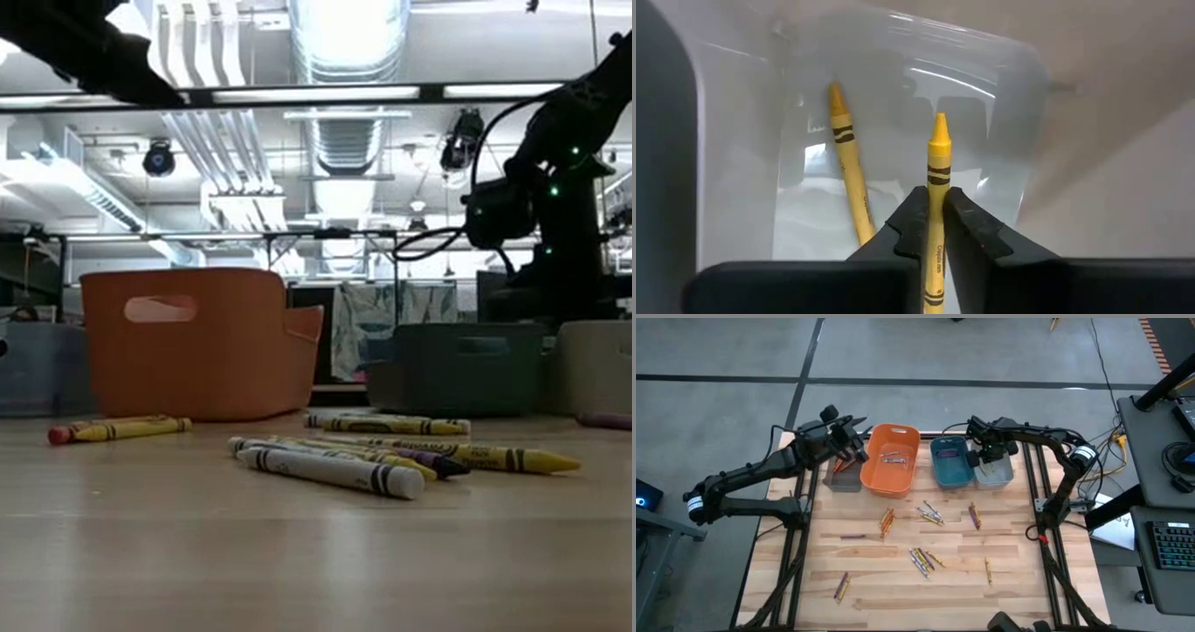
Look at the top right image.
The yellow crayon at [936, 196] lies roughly 1.4 cm from the fingertips.
